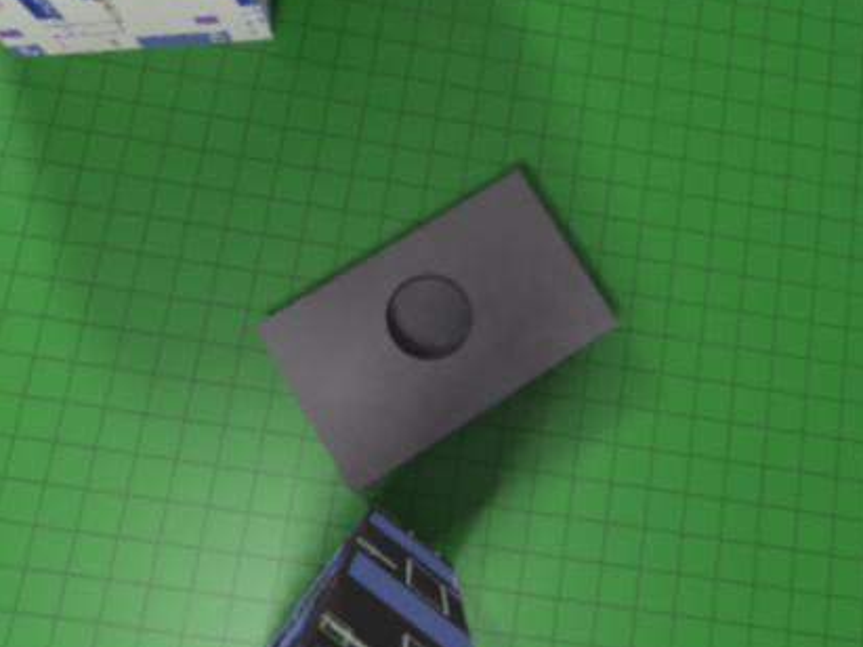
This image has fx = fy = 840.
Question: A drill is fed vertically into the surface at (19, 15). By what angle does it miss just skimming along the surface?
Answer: approximately 0°

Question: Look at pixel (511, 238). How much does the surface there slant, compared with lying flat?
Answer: approximately 0°

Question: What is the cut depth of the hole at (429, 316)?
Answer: approximately 1.5 centimeters

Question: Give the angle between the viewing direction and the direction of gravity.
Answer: approximately 6°

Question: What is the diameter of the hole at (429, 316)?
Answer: approximately 3.2 centimeters

